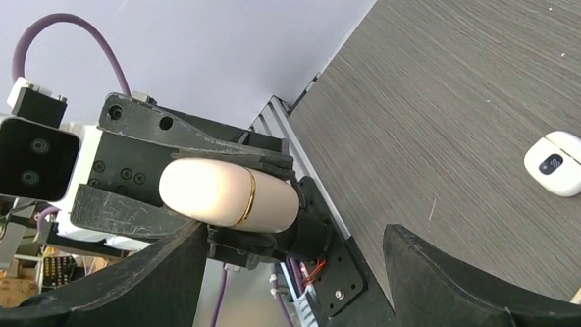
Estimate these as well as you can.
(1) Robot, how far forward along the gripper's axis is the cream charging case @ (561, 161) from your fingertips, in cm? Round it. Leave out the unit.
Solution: 13
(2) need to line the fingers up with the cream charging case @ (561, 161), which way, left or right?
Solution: right
